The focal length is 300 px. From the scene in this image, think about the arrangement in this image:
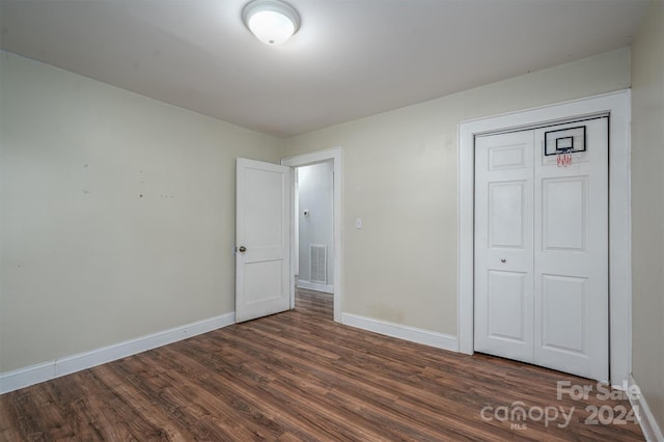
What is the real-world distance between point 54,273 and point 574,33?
4.27 m

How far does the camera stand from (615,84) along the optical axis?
2258 mm

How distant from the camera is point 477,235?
2.90 metres

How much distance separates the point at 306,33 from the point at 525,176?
2154 mm

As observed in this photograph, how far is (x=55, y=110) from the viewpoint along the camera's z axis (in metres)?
2.50

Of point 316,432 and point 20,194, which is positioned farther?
point 20,194

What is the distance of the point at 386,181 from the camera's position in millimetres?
3451

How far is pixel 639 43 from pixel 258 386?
3.57 metres

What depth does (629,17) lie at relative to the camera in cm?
190

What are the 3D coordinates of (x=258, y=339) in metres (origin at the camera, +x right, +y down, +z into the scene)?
(-0.79, 1.28, 3.27)

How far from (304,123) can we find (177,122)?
4.76 ft

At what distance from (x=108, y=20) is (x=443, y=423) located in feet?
10.7

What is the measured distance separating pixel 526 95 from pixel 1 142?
4.16 meters

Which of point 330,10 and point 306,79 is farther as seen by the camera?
point 306,79

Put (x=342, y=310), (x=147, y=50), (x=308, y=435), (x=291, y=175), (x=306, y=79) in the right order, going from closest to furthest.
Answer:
(x=308, y=435) < (x=147, y=50) < (x=306, y=79) < (x=342, y=310) < (x=291, y=175)

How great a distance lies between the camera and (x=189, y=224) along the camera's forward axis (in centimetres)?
340

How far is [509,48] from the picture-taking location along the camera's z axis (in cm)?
223

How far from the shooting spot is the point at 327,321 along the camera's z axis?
3.91 metres

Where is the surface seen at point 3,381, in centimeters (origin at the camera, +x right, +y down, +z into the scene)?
(-240, 117, 222)

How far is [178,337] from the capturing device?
10.7 feet

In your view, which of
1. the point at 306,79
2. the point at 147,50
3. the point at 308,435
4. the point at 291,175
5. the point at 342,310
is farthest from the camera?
the point at 291,175

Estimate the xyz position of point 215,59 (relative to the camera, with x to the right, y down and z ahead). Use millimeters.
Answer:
(-910, -1258, 2371)

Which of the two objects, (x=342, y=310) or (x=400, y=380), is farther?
(x=342, y=310)
